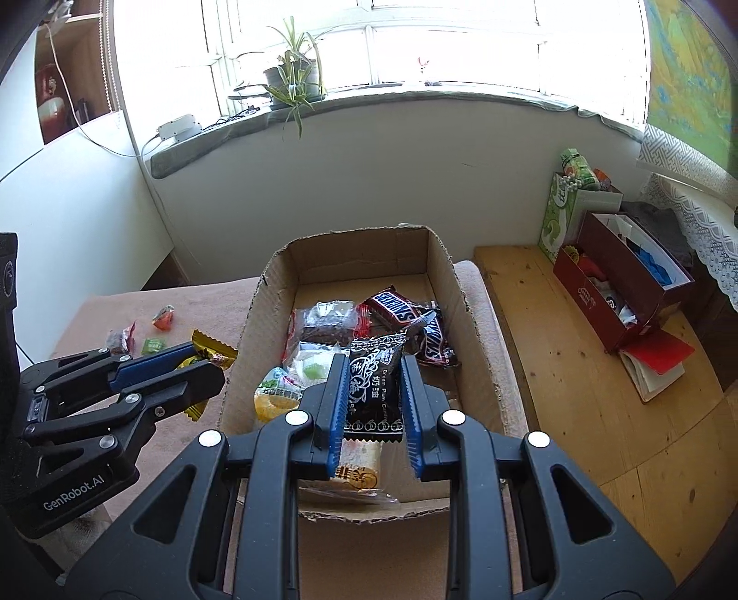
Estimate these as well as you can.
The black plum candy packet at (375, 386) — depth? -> 4.5 inches
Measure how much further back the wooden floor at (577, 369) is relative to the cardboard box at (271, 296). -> 7.3 inches
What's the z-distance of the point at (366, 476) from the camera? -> 5.5 inches
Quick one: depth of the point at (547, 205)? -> 26.7 inches
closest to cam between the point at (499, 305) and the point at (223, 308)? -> The point at (223, 308)
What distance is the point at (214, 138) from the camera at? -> 22.5 inches
